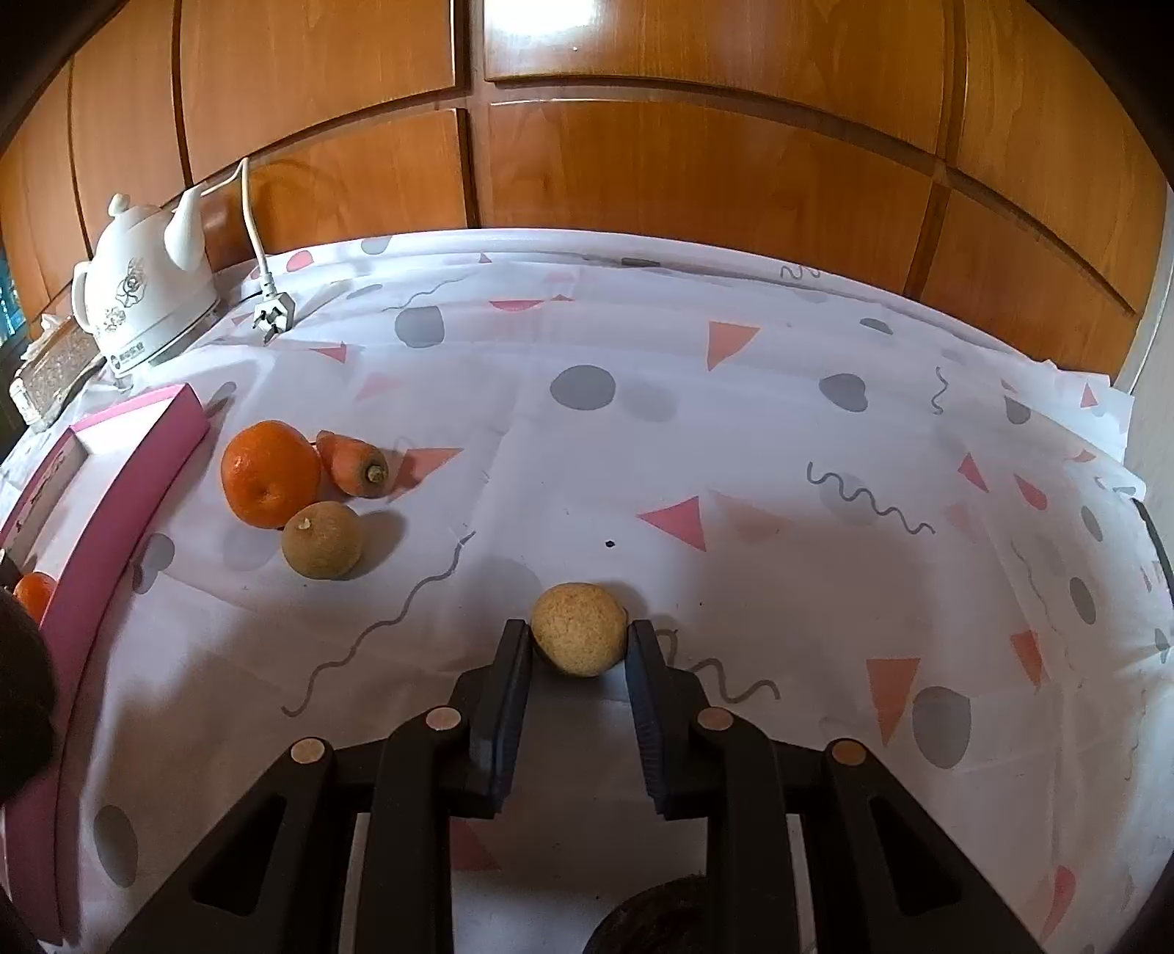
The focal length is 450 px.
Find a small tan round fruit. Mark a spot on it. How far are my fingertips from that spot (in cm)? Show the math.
Where the fingertips would meet: pixel (580, 637), depth ≈ 12.9 cm
Small tan round fruit: pixel (578, 628), depth ≈ 10.9 cm
Forward = object depth - fingertip depth = 10.9 - 12.9 = -2.0 cm
Right of the fingertips ≈ -0.1 cm
Down from the fingertips ≈ -0.8 cm
Total distance = √(forward² + right² + down²) = √((-2.0)² + (-0.1)² + (-0.8)²) = 2.2 cm
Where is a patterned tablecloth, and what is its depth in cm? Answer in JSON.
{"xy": [808, 456], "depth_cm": 18.1}
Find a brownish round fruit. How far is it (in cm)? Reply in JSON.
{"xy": [323, 538], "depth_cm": 12.4}
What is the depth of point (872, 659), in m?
0.118
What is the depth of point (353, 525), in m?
0.132
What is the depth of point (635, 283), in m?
0.270
